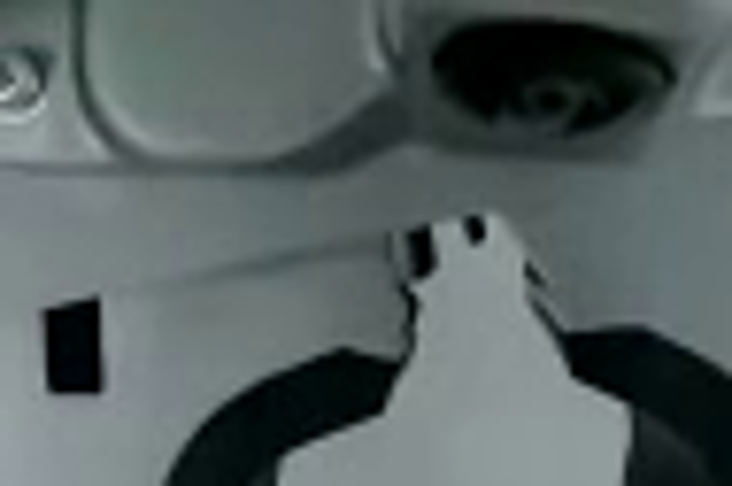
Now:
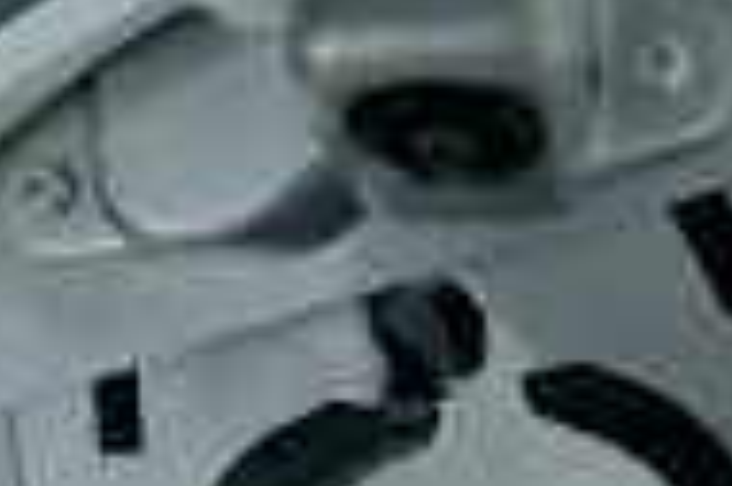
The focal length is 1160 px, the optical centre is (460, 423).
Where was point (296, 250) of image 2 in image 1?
moved
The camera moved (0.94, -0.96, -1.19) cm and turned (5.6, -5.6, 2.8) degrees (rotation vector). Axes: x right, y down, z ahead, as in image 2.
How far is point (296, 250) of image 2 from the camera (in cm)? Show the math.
In image 1: it moved, so can't triangulate
Depth: about 12.4 cm
